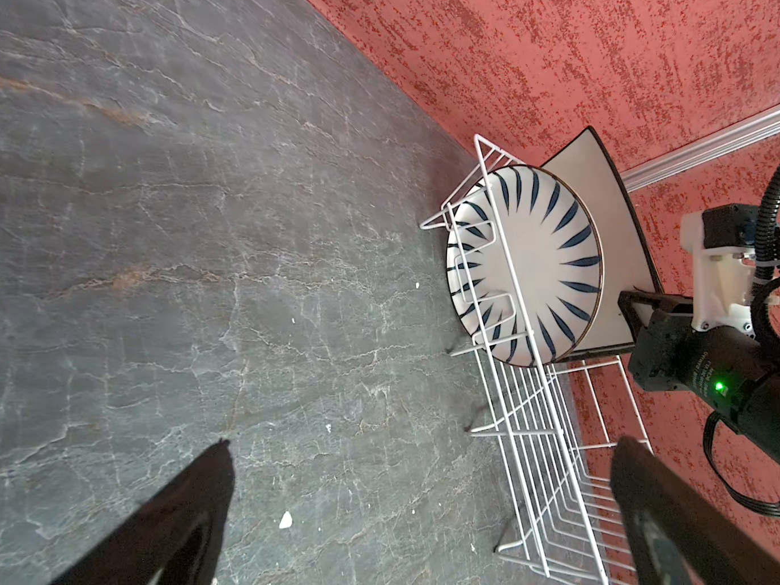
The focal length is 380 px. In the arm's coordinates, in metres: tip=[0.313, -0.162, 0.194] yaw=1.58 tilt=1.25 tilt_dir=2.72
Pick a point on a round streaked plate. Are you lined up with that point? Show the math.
Round streaked plate: pixel (553, 239)
Where the gripper would land, going straight down: (128, 491)
Gap right in the picture: about 0.249 m
Gap up in the picture: about 0.202 m
Picture right, in the arm's axes = (cos(yaw), sin(yaw)) = (cos(1.58), sin(1.58)) = (-0.009, 1.000)
Picture up, in the arm's axes = (-sin(yaw), cos(yaw)) = (-1.000, -0.009)
Move = gap right * picture right + gap up * picture up = 0.249 * (-0.009, 1.000) + 0.202 * (-1.000, -0.009) = (-0.204, 0.247) m
Target = tip + move = (0.313, -0.162) + (-0.204, 0.247) = (0.109, 0.085) m
Distance to move = sqrt((-0.204)^2 + 0.247^2) = 0.320 m
Lined up (within 0.02 m)? 0.320 >= 0.02, so no
